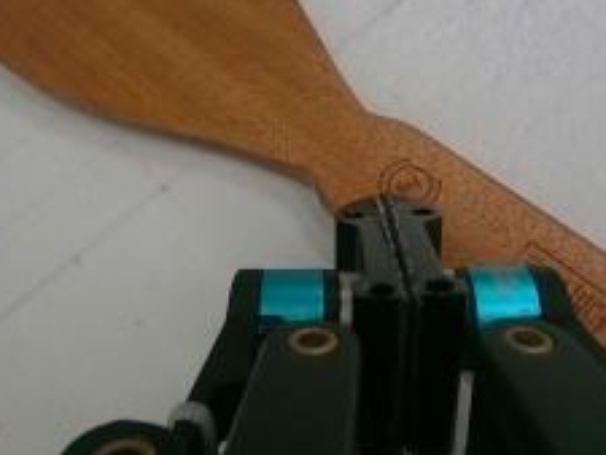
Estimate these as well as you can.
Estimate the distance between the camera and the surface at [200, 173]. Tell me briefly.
About 5.2 inches.
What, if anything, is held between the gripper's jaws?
Nothing, the jaws are closed
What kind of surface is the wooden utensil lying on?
The wooden utensil is lying on a whitish, flat surface with faint marks.
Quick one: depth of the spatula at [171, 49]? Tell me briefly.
It's roughly 5.7 inches from the lens.
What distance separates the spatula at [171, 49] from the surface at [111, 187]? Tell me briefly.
approx 1.5 inches
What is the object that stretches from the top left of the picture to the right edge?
It is a flat brown wooden spatula.
